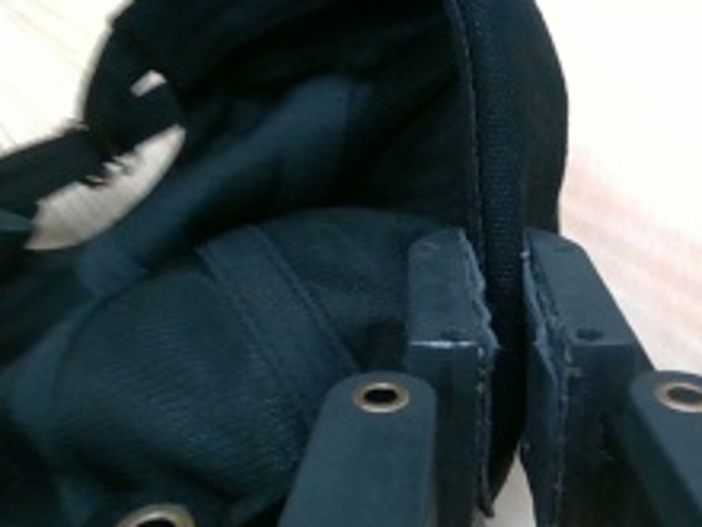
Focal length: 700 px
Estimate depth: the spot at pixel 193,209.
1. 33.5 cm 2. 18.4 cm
2

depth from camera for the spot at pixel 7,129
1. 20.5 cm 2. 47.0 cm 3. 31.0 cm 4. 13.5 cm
3

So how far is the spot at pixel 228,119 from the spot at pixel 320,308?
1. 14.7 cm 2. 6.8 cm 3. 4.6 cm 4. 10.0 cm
4

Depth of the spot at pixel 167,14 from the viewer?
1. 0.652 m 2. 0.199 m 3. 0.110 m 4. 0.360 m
2

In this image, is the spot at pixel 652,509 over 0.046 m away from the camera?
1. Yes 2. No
1

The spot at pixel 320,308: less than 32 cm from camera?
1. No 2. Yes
2

